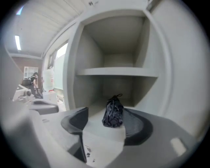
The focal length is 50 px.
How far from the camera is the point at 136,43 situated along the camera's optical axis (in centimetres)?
23.7

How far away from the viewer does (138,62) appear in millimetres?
272

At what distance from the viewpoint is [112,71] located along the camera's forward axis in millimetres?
147

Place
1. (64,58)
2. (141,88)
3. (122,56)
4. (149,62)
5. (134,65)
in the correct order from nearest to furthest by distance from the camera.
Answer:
(64,58), (149,62), (141,88), (134,65), (122,56)

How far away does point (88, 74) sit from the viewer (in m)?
0.17

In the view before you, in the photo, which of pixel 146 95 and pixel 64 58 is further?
pixel 146 95

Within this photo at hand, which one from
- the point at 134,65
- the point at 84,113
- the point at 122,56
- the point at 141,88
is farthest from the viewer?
the point at 122,56

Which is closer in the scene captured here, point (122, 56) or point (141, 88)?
point (141, 88)

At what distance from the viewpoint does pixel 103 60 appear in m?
0.46

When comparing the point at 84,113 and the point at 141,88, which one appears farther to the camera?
the point at 141,88

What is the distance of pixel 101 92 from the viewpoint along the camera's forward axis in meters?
0.50

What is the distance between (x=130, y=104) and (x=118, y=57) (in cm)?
43.6

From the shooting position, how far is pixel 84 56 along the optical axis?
194 mm

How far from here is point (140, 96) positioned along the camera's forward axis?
22.2 cm

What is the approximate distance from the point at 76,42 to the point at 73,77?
122mm

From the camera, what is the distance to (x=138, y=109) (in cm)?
22.6

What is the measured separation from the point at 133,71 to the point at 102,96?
432mm

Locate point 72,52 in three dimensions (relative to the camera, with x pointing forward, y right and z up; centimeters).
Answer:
(12.6, -10.6, 10.2)

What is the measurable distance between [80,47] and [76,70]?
0.302 feet

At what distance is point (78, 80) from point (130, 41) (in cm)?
36.9

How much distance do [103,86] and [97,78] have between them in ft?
0.55

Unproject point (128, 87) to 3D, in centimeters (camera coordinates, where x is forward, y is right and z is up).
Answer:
(45.4, 22.4, -3.9)

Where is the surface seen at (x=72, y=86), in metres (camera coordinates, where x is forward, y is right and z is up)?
(0.145, -0.108, -0.010)
